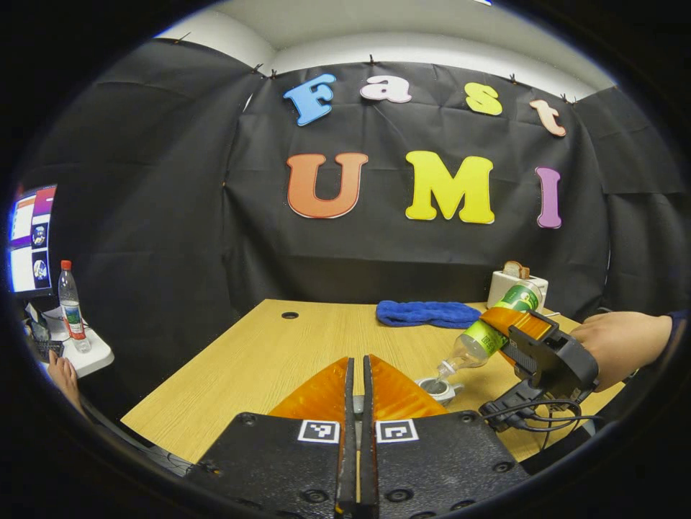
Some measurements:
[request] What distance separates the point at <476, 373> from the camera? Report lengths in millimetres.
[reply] ~350 millimetres
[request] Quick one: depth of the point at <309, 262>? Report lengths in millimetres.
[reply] ~815 millimetres
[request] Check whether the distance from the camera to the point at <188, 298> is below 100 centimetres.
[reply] yes
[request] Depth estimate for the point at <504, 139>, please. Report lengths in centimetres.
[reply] ~67.1 centimetres
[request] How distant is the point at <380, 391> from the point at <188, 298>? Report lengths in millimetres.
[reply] ~832 millimetres
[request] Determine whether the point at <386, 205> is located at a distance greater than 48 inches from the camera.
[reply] no
